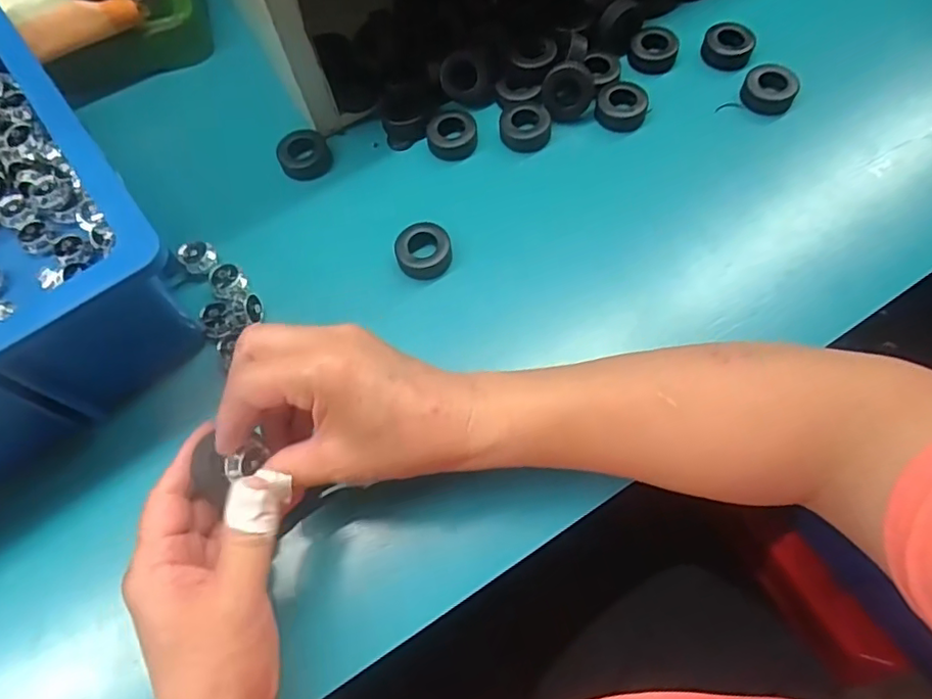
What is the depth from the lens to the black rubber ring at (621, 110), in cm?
45.9
